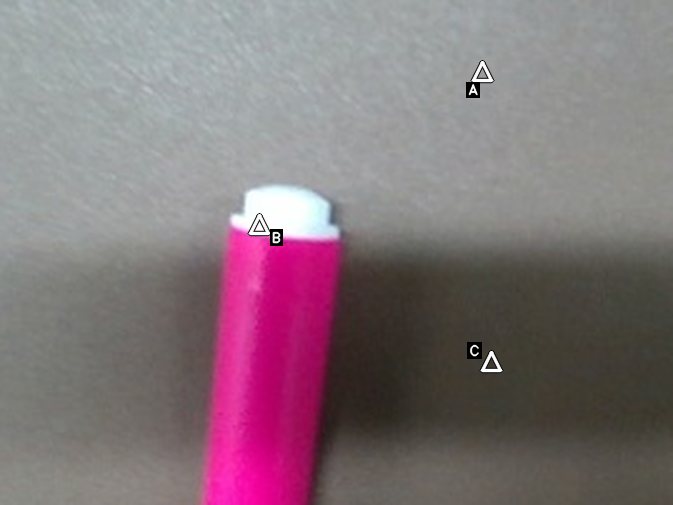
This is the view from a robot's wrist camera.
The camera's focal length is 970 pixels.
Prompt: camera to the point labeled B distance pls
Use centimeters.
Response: about 13.4 centimeters

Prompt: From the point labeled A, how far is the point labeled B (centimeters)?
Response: about 3.7 centimeters

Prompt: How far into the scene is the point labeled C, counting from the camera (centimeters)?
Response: about 14.1 centimeters

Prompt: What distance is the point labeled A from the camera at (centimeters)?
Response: about 13.7 centimeters

